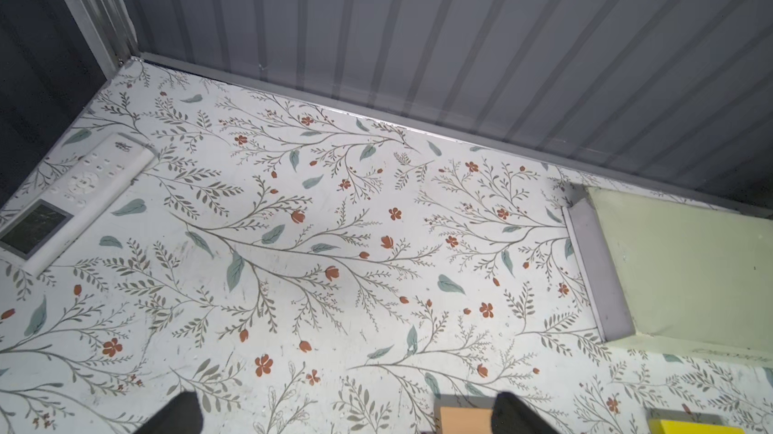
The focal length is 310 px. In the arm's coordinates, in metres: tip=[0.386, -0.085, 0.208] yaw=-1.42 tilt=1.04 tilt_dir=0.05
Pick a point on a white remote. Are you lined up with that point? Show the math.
White remote: at (72, 202)
Where the gripper would land if lowered vertically: (304, 427)
Error right in the image ~ -0.238 m
Error up in the image ~ 0.175 m
Image right, in the arm's axes = (cos(yaw), sin(yaw)) = (cos(-1.42), sin(-1.42)) = (0.150, -0.989)
Image up, in the arm's axes = (-sin(yaw), cos(yaw)) = (0.989, 0.150)
Move = error right * image right + error up * image up = -0.238 * (0.150, -0.989) + 0.175 * (0.989, 0.150) = (0.137, 0.262) m
Goal = tip + move = (0.386, -0.085) + (0.137, 0.262) = (0.523, 0.177) m
Distance to move = sqrt(0.137**2 + 0.262**2) = 0.296 m
Lined up (within 0.02 m)? 0.296 >= 0.02, so no
